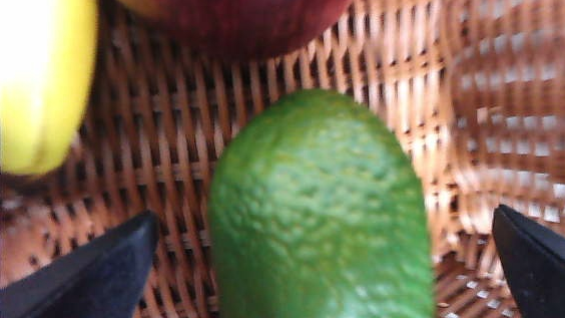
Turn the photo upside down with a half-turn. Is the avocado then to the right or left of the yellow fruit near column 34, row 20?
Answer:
left
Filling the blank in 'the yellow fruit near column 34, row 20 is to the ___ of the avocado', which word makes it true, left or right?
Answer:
left
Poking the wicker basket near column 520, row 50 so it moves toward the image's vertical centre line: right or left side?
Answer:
right
